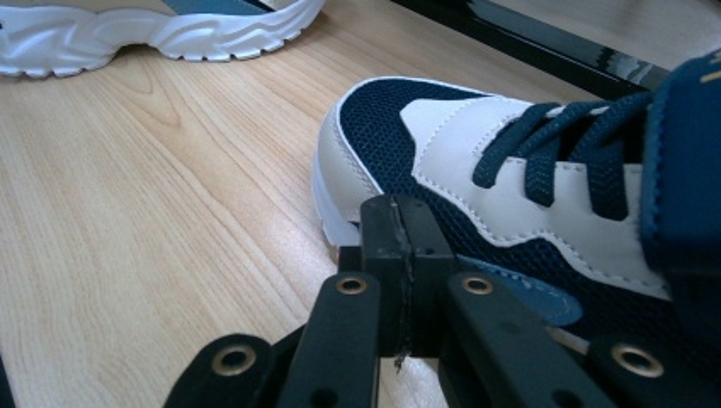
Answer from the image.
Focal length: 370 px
[request] What's the depth to the spot at (235, 259)?
[reply] 0.148 m
[request] Which is further off, the spot at (123, 286) or the spot at (541, 379)?
[reply] The spot at (123, 286)
[request] The spot at (60, 279) vs the spot at (563, 305): is the first one farther from the camera? Write 1 for yes and 0 for no.
[reply] 1
[request] What's the distance from my viewpoint to the spot at (284, 315)?
[reply] 0.134 m
[request] How much distance separates the camera from the spot at (558, 294)?
[reply] 0.094 m
[request] Give me the direct distance from the spot at (284, 315) to the spot at (60, 279).
[reply] 0.092 m
